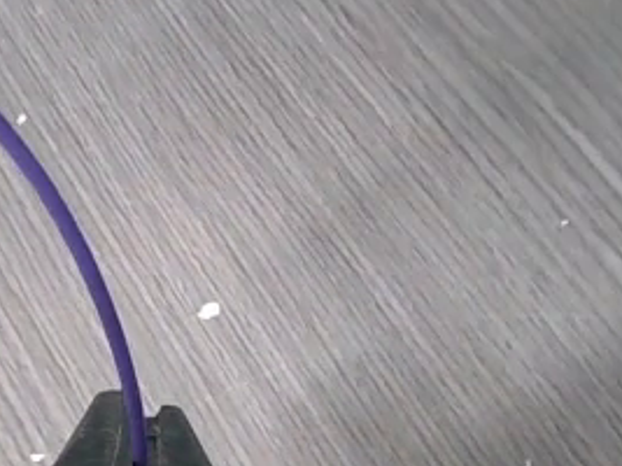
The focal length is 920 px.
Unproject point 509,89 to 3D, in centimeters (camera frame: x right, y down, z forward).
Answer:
(4.4, -3.2, 22.0)

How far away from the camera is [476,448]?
207 millimetres

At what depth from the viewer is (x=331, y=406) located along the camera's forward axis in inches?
8.50

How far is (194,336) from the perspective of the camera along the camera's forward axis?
227mm

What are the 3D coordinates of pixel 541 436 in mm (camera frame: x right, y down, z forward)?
(49, 44, 204)

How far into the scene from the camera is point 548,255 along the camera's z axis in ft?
0.693

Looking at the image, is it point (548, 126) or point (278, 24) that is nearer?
point (548, 126)

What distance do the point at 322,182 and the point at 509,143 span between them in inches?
1.69

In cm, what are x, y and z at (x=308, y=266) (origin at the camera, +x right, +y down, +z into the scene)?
(-0.1, 0.8, 22.4)

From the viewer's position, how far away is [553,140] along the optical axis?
216mm

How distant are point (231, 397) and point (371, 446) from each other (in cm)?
3.6

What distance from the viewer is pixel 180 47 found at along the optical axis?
0.799 ft

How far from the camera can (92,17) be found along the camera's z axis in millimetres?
252

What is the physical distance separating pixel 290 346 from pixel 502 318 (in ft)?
0.160

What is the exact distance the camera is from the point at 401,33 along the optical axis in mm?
229

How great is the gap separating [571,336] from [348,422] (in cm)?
5.2

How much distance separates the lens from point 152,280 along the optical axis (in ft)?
0.764

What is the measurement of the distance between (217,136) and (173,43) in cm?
3.0
